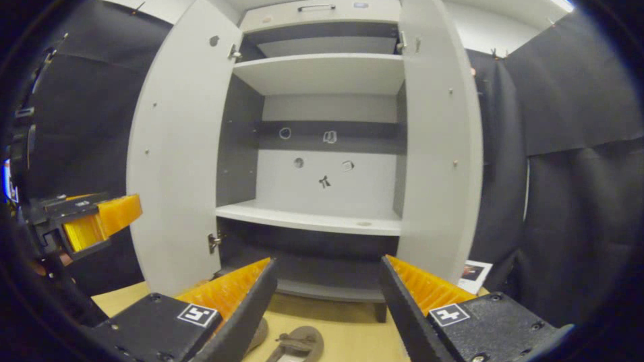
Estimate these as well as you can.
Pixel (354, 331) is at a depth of 407 millimetres.
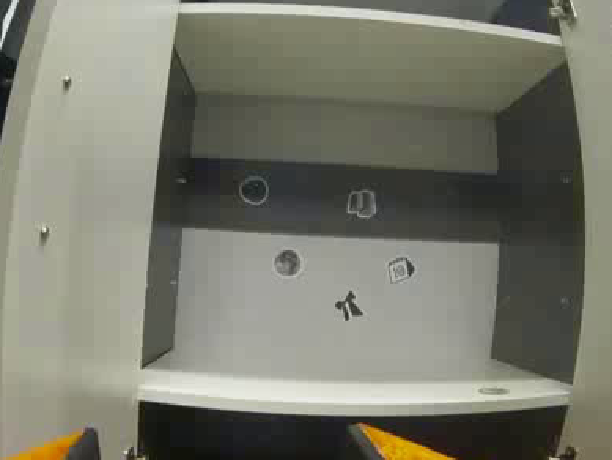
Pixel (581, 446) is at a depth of 445 millimetres.
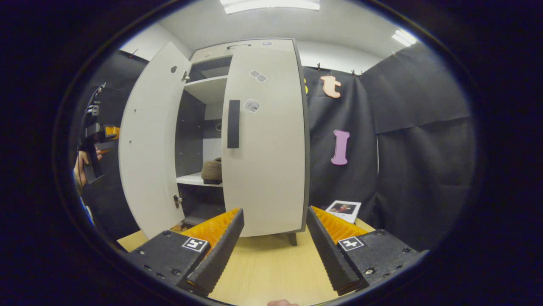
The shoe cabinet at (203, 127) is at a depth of 696 millimetres.
